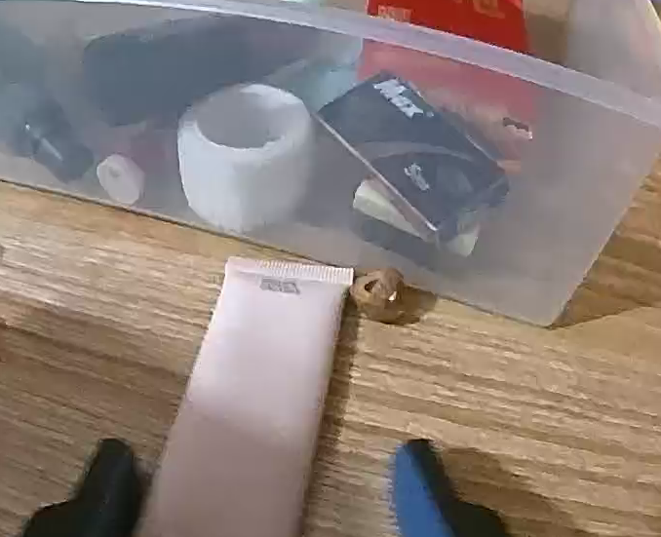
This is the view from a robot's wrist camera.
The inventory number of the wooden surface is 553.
1. Estimate how far from the lens point (463, 257) is. Measure in meters.
roughly 0.146 m
2. Is the pale pink tube at (233, 518) nearer the camera than the small brown bead at (381, 291), or is it the reverse?
the pale pink tube
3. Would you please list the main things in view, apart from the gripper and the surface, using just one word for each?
Tube, bin, ring, cylinder, box, packet
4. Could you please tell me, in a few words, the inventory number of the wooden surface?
Inventory number 553
5. which one closer to camera, point (538, 232) or point (12, 216)?
point (538, 232)
6. Tell me if point (607, 181) is farther away than point (200, 358). (Y/N)
N
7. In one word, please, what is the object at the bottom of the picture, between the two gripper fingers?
Tube
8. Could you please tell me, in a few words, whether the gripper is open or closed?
It is open
